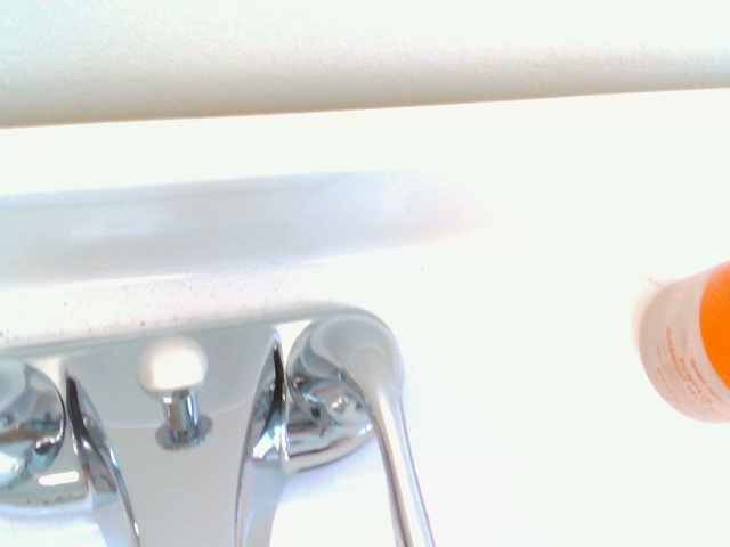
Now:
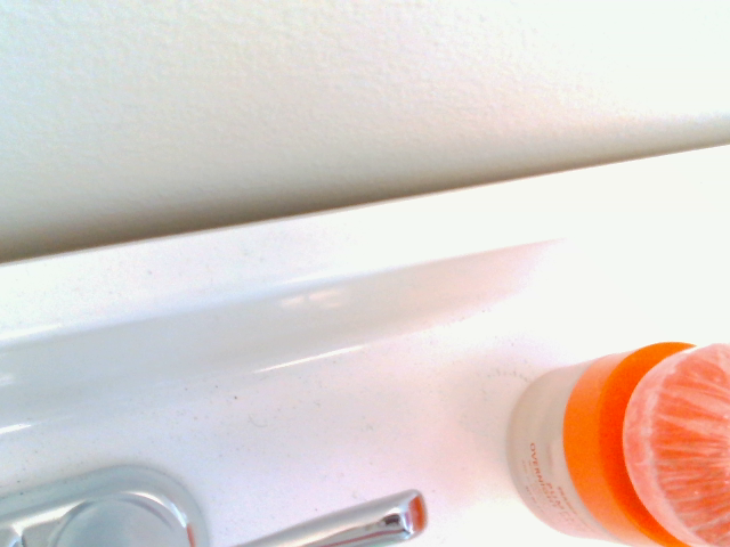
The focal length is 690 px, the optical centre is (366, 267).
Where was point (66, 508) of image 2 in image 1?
[306, 322]
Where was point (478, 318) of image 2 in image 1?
[623, 232]
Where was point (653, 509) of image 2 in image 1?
out of view
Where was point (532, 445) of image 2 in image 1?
[667, 331]
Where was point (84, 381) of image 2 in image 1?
[318, 235]
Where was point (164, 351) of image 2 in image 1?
[379, 219]
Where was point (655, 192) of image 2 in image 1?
out of view
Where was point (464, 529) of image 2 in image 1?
[601, 397]
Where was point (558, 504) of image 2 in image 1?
[687, 377]
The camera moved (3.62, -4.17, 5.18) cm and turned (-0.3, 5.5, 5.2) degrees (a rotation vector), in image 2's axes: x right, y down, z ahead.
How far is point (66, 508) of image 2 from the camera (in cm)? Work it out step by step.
Match in image 1: (306, 322)
Lens distortion: small
Without the rotation = (306, 322) rotated by (0.3, -5.5, -5.2) degrees = (244, 327)
Disparity in y = 327 − 508 = -181 px
Pixels from centre = 327 − 267 = 60 px
Depth = (focal length × move down − pixels from centre × move ahead) ÷ disparity = (690 × (-4.17) − 60 × 5.18) ÷ (-181) = (-2877.3 − 310.8) ÷ (-181) = -3188.1 ÷ (-181) = 17.6 cm
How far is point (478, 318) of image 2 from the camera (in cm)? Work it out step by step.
Match in image 1: (623, 232)
Lens distortion: small
Without the rotation = (623, 232) rotated by (0.3, -5.5, -5.2) degrees = (546, 210)
Disparity in y = 210 − 318 = -108 px
Pixels from centre = 210 − 267 = -57 px
Depth = (focal length × move down − pixels from centre × move ahead) ÷ disparity = (690 × (-4.17) − (-57) × 5.18) ÷ (-108) = (-2877.3 − (-295.26)) ÷ (-108) = -2582.04 ÷ (-108) = 23.9 cm
